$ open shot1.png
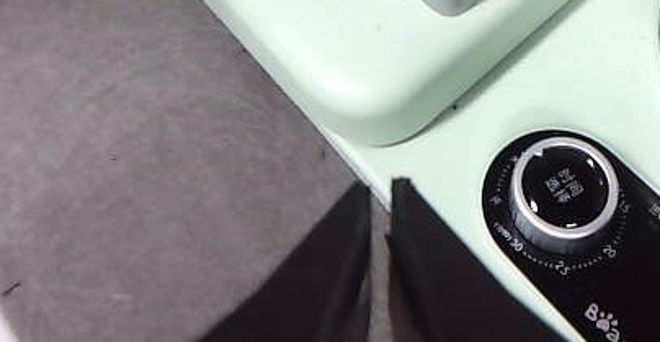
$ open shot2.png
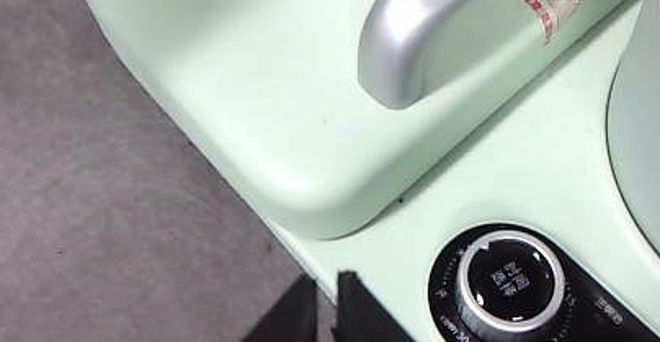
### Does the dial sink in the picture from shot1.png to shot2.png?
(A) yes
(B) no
A

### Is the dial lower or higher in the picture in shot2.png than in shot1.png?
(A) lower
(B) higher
A

